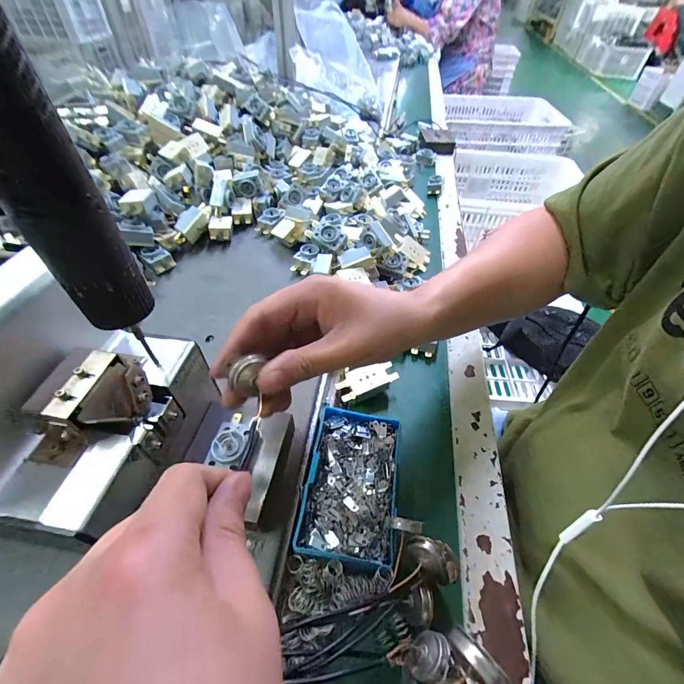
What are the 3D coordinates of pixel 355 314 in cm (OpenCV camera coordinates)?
(0.8, -1.7, 21.3)

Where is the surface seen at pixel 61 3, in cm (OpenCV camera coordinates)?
(-116.6, -141.1, 148.8)

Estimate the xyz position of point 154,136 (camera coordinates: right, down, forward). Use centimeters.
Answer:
(-25.0, -27.5, 47.3)

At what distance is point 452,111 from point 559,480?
1.551 m

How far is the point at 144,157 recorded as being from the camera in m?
0.471

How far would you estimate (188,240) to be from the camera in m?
0.436

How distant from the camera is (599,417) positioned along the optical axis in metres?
0.272

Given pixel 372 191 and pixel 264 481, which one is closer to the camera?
pixel 264 481

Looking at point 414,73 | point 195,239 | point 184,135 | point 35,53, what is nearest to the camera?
point 195,239

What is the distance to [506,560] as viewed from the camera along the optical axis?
9.91 inches

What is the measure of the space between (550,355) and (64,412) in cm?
65.2

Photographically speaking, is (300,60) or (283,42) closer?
(300,60)

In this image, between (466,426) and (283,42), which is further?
(283,42)

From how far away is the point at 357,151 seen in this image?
0.570 meters

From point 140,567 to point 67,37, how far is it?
93.91 inches

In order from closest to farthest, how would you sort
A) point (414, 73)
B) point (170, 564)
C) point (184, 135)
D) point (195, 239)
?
point (170, 564) → point (195, 239) → point (184, 135) → point (414, 73)

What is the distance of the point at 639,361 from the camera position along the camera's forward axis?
0.232 metres

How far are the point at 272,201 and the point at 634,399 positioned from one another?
47.0 centimetres

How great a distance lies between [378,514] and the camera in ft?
0.857

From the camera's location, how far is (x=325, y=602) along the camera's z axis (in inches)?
9.00

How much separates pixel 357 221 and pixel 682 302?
34.5 centimetres

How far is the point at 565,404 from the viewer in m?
0.315

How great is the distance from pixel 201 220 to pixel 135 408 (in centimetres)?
29.6
